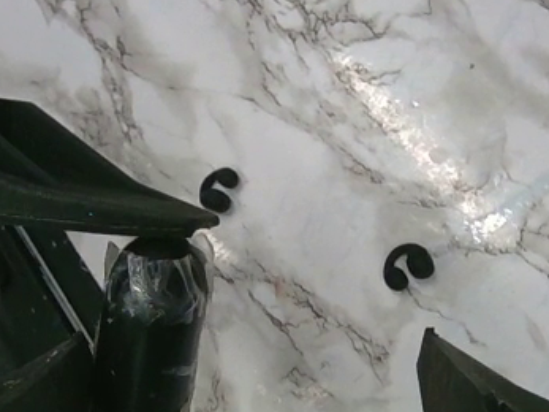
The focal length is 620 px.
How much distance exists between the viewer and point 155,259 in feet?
0.461

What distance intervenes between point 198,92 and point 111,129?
6.3 cm

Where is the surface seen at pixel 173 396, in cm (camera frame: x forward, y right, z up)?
(14.1, -2.4, -4.4)

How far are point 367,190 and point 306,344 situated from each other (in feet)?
0.297

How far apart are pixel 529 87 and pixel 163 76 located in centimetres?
21.3

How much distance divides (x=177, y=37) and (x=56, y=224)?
0.281m

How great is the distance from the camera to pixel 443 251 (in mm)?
323

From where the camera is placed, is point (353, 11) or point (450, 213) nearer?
point (450, 213)

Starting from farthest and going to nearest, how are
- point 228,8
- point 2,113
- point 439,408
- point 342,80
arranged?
point 228,8 > point 342,80 > point 2,113 > point 439,408

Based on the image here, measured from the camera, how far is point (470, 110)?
333mm

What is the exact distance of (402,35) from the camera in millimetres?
352

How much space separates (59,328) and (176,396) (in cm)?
27.5

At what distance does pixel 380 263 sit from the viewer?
1.091 ft

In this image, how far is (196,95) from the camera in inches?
15.23

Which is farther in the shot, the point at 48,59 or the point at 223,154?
the point at 48,59

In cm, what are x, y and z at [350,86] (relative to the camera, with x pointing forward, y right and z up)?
(35.6, 4.3, 6.6)

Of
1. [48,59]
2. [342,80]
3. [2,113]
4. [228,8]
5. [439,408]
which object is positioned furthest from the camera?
[48,59]

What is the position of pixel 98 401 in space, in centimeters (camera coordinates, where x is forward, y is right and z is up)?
(14.3, -4.2, -4.6)

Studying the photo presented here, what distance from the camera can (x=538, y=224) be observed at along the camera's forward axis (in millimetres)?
311

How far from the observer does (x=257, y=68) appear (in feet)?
1.237

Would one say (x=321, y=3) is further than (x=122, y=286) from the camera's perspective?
Yes

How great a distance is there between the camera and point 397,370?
319 millimetres

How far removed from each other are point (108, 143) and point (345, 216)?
16.2 centimetres
